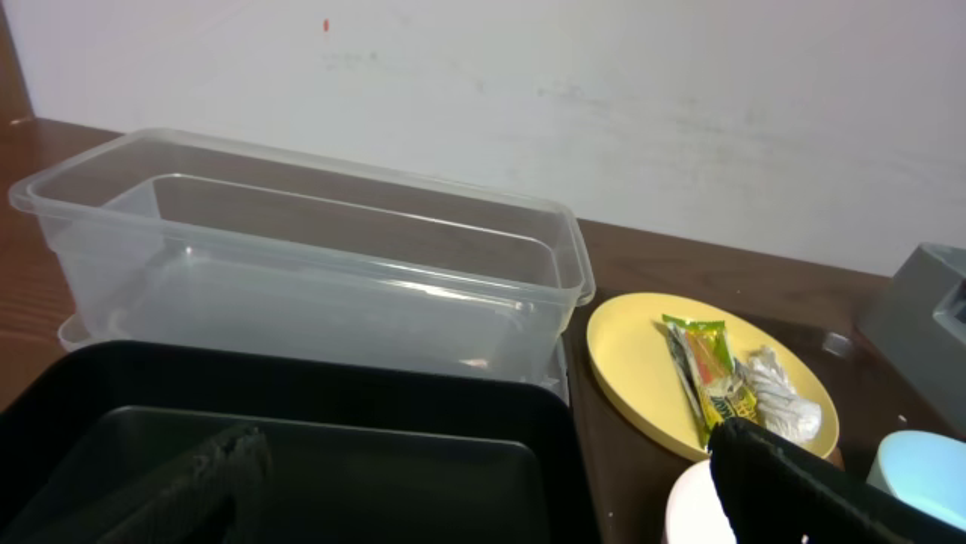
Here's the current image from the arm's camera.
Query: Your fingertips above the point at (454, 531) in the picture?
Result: Yes.
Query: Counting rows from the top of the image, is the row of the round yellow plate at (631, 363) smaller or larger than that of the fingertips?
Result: Smaller.
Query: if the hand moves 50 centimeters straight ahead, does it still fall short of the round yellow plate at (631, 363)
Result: No.
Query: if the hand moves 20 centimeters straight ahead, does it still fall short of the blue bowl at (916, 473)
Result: No.
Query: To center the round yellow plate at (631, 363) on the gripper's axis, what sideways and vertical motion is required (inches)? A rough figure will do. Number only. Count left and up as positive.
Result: -4, -6
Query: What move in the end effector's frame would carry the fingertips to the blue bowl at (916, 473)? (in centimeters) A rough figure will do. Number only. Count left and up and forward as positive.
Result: -27, -18, 15
